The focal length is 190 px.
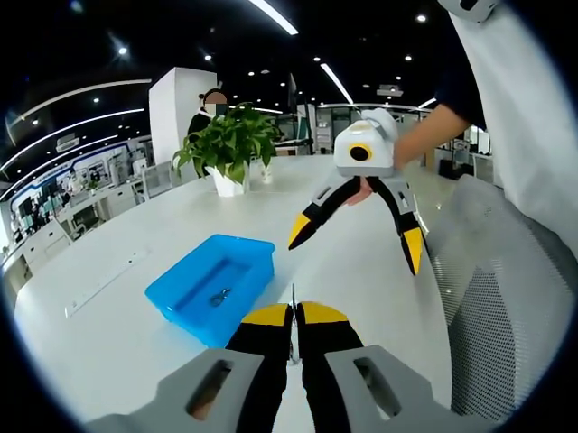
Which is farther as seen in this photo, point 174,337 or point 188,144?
point 188,144

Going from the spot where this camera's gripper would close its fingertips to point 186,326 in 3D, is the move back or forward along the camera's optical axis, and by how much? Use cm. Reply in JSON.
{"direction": "forward", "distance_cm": 3.4}

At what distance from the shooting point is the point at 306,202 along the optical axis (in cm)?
57.2

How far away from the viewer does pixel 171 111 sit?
2.33m

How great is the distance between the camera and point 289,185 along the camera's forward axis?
0.77 metres

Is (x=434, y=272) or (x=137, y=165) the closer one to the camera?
(x=434, y=272)

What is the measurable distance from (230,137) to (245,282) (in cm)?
47.4

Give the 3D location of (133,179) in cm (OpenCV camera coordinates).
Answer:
(-233.1, -54.7, 202.2)

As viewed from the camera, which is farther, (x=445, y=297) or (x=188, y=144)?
(x=188, y=144)

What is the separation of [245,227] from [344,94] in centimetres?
577.8

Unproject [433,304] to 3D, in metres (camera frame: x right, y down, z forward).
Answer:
(0.190, 0.118, 0.186)

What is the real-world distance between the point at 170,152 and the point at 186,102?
3.036 ft

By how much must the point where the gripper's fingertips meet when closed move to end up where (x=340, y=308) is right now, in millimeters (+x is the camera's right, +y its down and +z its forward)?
(57, 57, 100)

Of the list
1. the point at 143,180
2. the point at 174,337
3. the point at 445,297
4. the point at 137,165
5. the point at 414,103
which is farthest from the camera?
the point at 414,103

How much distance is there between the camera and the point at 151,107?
2.45 metres

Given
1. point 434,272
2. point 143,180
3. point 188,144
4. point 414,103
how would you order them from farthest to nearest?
point 414,103
point 143,180
point 188,144
point 434,272

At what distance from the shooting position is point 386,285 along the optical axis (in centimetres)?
23.9

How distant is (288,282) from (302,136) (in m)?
1.88

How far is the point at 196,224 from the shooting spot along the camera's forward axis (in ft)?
1.59

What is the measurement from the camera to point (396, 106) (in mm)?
4493

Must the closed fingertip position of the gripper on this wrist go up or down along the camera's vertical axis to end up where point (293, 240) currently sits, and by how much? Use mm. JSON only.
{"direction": "up", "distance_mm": 29}

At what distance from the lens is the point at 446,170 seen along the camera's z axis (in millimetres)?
3695

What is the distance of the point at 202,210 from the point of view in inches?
23.12

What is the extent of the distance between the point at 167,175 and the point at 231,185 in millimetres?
2136

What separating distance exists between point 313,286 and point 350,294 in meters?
0.05

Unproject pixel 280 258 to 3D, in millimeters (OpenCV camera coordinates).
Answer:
(-22, 71, 327)

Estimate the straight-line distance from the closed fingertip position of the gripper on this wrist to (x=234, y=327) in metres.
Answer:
0.12
